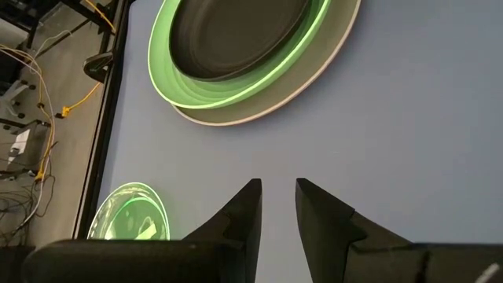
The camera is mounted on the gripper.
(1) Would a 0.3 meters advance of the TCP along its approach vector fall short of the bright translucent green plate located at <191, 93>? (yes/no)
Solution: no
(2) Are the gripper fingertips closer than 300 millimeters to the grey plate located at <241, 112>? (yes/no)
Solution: yes
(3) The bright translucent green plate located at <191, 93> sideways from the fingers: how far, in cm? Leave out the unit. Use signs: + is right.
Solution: -8.4
